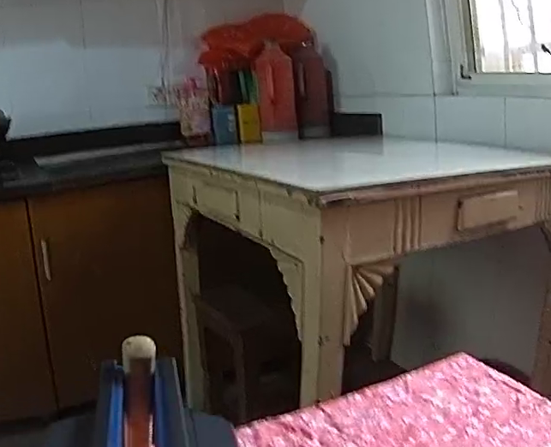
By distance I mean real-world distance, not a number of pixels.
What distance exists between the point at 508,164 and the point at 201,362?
941 mm

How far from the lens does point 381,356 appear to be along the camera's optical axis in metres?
1.913

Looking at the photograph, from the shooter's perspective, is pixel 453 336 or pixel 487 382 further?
pixel 453 336

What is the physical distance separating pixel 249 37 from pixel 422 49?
686mm

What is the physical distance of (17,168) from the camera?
1529 millimetres

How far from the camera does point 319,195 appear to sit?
747 mm

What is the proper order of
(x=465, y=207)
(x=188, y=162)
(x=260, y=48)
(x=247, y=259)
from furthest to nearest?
(x=260, y=48)
(x=247, y=259)
(x=188, y=162)
(x=465, y=207)

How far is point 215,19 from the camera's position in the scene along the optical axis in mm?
2049

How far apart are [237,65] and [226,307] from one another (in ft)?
3.463

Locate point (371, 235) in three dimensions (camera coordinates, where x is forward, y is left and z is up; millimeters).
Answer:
(811, -150, -18)

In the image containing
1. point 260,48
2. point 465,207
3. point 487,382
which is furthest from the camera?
point 260,48

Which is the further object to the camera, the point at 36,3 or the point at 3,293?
the point at 36,3

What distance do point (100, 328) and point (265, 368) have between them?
52.6 centimetres

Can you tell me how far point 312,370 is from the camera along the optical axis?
2.733 ft

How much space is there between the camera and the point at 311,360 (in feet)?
2.738

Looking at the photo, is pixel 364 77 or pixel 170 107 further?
pixel 170 107

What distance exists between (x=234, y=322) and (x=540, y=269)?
84.0 centimetres

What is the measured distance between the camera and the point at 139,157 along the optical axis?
5.300ft

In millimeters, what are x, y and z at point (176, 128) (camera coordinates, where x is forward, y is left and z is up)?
(2027, 379, 374)

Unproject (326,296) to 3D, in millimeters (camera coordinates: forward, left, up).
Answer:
(794, -78, -109)

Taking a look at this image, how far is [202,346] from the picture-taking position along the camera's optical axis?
1371 millimetres

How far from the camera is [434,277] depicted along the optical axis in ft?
5.527

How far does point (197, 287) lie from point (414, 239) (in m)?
0.771
